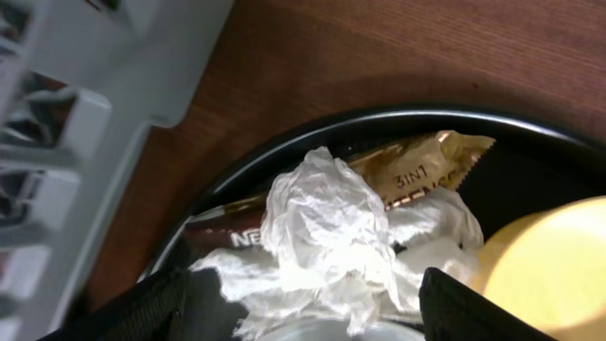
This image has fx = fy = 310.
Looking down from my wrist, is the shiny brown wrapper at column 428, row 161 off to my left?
no
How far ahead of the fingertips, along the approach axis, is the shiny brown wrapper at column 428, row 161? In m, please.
The shiny brown wrapper at column 428, row 161 is 0.076 m ahead.
